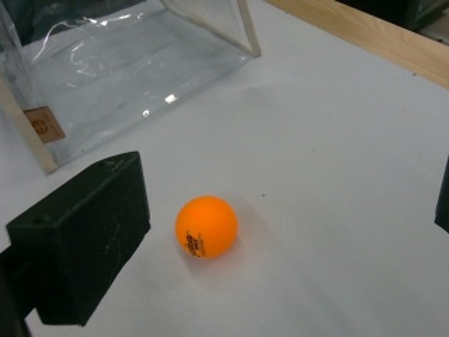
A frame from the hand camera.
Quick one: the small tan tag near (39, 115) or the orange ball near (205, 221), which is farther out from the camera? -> The small tan tag
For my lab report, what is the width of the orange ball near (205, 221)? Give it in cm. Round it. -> About 4cm
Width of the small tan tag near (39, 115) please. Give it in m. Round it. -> About 0.02m
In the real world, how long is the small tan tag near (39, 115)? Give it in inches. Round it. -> About 1in
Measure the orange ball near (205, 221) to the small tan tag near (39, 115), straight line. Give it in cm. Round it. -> About 17cm
